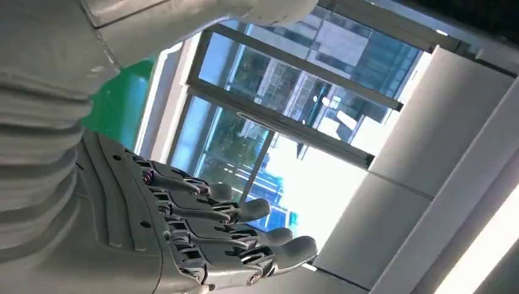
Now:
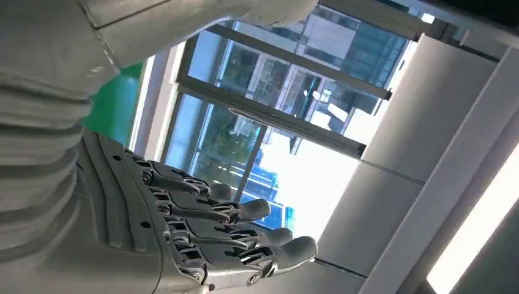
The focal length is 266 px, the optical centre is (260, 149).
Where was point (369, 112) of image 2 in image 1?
[379, 121]
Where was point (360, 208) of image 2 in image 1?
[365, 219]
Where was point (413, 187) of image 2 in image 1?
[421, 201]
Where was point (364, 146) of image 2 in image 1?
[372, 157]
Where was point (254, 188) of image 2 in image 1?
[259, 192]
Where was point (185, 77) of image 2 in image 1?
[196, 79]
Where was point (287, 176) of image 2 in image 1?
[293, 181]
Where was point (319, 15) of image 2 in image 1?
[332, 22]
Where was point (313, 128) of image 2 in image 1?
[321, 135]
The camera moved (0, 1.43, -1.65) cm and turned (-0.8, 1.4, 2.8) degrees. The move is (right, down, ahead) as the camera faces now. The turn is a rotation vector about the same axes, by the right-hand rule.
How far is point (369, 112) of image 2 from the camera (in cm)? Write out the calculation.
In image 1: (379, 121)
Lens distortion: small
With the camera's turn undone = (379, 121) rotated by (0.8, -1.4, -2.8) degrees = (370, 112)
Shift in x = 370 − 369 = 1 px, too small to triangulate
Estimated depth ≈ 281.7 cm
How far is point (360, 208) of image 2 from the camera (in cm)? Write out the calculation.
In image 1: (365, 219)
Lens distortion: small
With the camera's turn undone = (365, 219) rotated by (0.8, -1.4, -2.8) degrees = (360, 209)
Shift in y = 209 − 208 = 1 px, too small to triangulate
Estimated depth ≈ 294.6 cm
